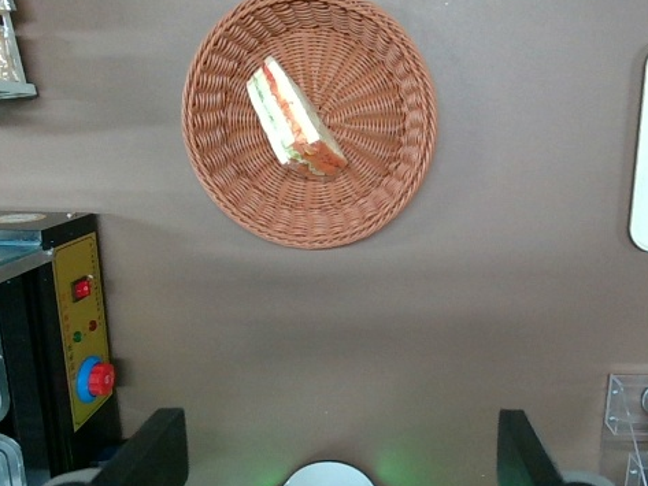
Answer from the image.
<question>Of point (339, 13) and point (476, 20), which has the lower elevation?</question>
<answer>Point (476, 20) is lower.</answer>
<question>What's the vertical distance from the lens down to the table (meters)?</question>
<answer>The camera is at 0.679 m.</answer>
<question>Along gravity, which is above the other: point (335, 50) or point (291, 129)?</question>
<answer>It's point (291, 129).</answer>
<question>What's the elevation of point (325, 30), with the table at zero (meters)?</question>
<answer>It's 0.017 m up.</answer>
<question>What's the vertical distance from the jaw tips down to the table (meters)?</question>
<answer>The tips are 0.533 m up.</answer>
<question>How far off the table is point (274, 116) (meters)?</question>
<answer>Its height is 0.095 m.</answer>
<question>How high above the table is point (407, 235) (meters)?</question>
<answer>It's 0.000 m up.</answer>
